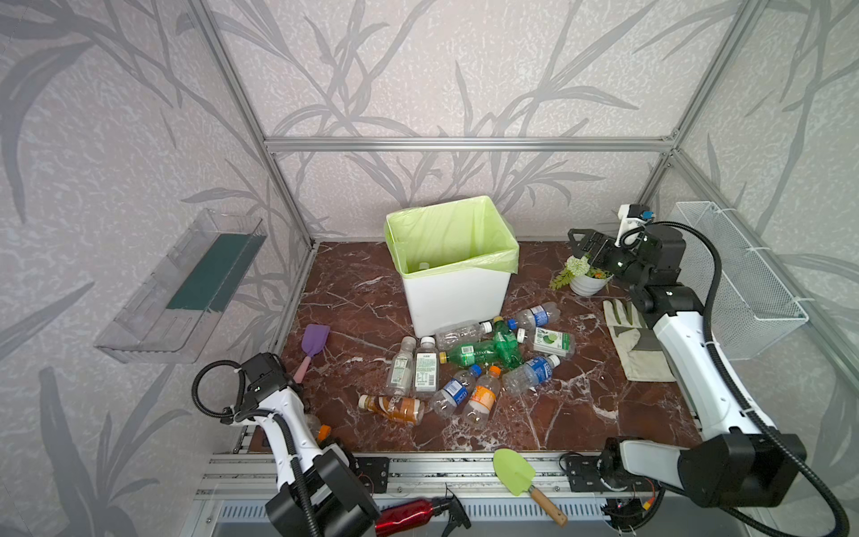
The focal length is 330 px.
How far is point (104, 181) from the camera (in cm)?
53.5
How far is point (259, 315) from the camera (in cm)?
98.2
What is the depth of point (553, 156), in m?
1.031
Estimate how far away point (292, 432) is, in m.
0.476
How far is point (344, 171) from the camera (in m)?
1.063
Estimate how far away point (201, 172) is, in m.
0.759
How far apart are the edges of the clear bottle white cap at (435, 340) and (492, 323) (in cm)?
17.4
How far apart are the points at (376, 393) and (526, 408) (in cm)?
39.7
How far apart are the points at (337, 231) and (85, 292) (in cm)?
77.3
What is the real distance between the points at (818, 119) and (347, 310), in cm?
118.0
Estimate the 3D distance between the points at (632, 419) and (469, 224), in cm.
67.0
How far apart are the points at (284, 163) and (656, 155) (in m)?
1.161
